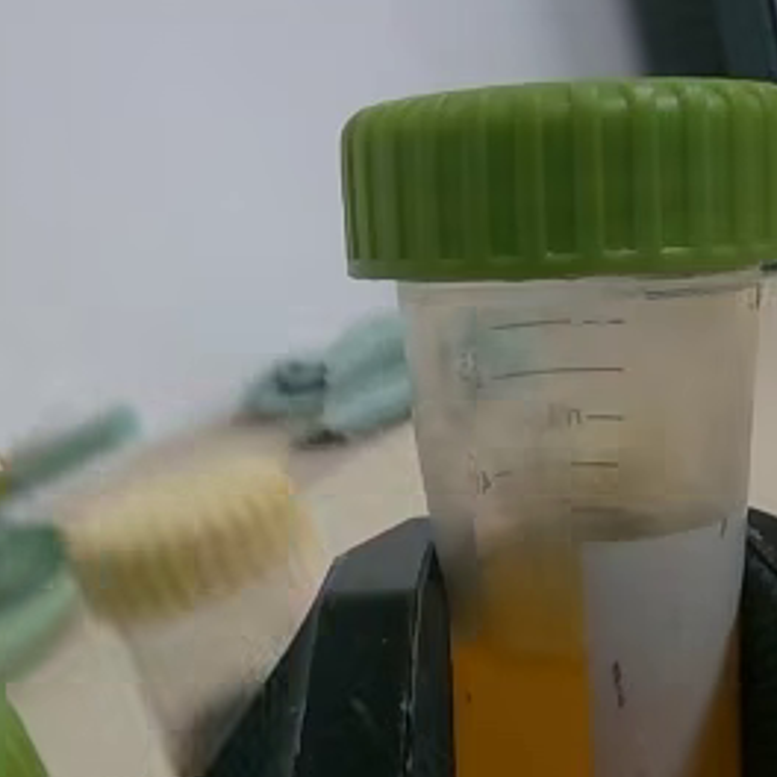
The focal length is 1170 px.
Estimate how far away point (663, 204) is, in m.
0.07
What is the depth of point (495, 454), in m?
0.08
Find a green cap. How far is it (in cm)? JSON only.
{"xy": [575, 178], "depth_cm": 6.9}
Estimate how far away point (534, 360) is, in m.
0.08
